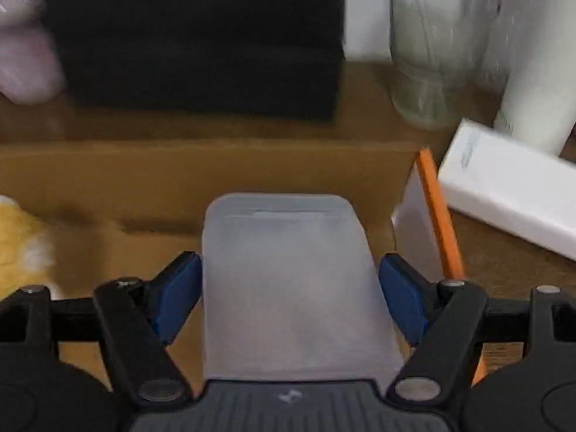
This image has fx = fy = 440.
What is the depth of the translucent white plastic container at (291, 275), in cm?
13.4
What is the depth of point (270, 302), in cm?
12.4
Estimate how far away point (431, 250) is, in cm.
20.9
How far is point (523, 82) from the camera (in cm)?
29.3
